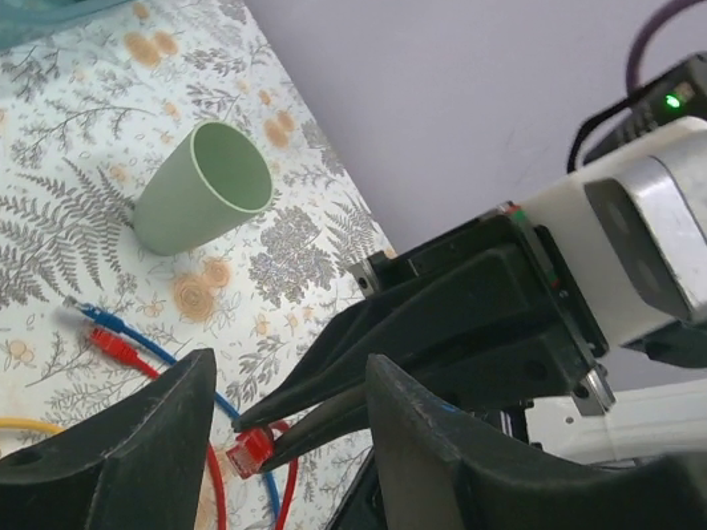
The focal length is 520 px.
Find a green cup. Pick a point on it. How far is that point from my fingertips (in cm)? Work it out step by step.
Where the fingertips would meet: at (289, 364), depth ≈ 14.9 cm
Green cup: at (226, 183), depth ≈ 42.7 cm
Ahead = object depth − fingertip depth = 42.7 − 14.9 = 27.8 cm
Right of the fingertips ≈ -5.4 cm
Down from the fingertips ≈ -11.4 cm
Distance = √(ahead² + right² + down²) = √(27.8² + (-5.4)² + (-11.4)²) = 30.5 cm
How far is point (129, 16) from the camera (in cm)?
52.3
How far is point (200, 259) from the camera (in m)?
0.47
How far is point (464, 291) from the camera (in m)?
0.17
